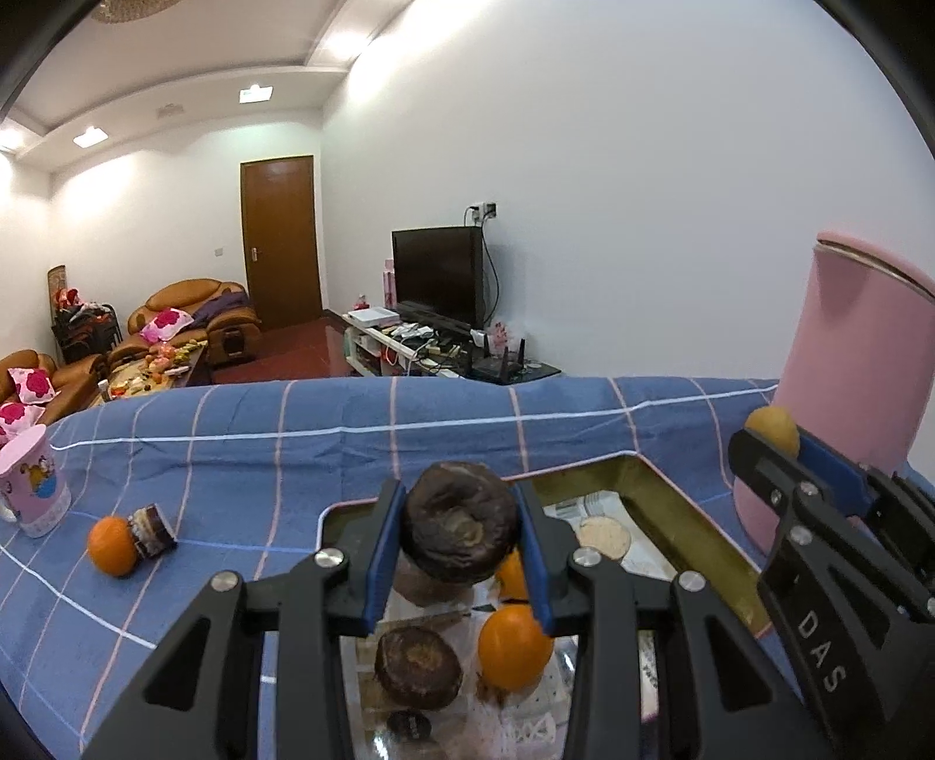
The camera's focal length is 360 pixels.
Judging by depth from the camera, is the dark fruit @ (460,529) closer or farther than the tray @ (690,515)?
=> closer
Taking the tray @ (690,515) as the reference point, is the dark fruit @ (460,529) to the right or to the left in the picture?
=> left
